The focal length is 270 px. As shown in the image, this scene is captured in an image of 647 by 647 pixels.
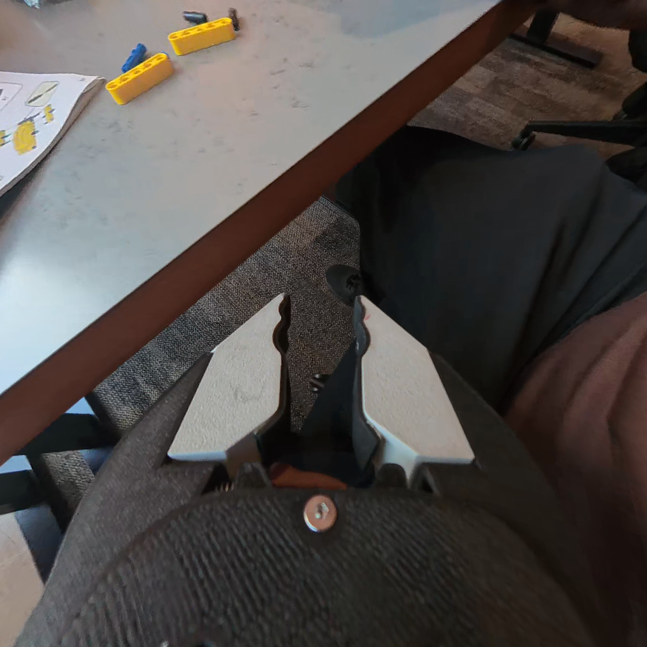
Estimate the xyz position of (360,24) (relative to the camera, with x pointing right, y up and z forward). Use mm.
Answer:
(23, 190, 173)

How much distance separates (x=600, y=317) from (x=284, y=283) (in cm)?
78.4

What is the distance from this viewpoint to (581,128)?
0.861 metres

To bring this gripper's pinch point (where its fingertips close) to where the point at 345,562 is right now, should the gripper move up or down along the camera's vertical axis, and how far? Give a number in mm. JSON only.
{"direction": "down", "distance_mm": 54}

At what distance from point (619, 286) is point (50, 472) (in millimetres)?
1136

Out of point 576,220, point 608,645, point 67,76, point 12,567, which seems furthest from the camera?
point 12,567

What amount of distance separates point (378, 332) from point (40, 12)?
0.345 meters

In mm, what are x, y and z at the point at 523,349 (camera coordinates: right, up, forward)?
(141, -18, 191)

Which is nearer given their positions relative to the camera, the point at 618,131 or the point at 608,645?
the point at 608,645

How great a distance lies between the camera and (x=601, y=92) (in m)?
1.074

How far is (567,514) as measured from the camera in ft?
0.357

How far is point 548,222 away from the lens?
204 millimetres

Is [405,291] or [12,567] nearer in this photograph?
[405,291]

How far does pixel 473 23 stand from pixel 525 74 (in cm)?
150.8

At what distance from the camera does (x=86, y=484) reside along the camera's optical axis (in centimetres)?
69.8

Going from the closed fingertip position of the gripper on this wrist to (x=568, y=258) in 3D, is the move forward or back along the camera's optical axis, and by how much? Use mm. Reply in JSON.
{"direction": "forward", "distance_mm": 47}

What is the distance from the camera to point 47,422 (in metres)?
0.123

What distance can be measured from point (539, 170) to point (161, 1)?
0.313 m

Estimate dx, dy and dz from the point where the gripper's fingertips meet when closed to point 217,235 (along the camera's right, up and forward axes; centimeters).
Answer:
(-5.0, 2.6, -2.5)

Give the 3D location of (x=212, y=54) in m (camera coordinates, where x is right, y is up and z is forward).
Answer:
(-0.070, 0.170, 0.171)

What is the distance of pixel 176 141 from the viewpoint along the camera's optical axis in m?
0.145

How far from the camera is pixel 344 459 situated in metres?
0.174

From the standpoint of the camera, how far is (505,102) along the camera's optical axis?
3.589 ft

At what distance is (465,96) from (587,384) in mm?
1459

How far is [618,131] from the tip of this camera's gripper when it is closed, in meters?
1.219

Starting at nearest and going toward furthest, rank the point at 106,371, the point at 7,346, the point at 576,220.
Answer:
1. the point at 7,346
2. the point at 106,371
3. the point at 576,220

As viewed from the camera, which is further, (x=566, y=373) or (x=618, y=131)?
(x=618, y=131)
